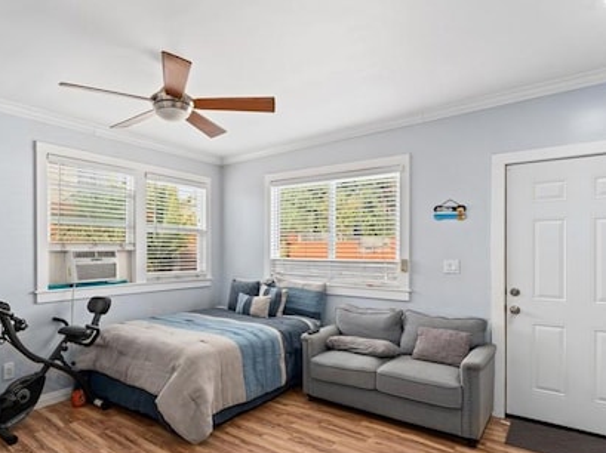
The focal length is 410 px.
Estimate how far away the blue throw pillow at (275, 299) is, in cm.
446.1
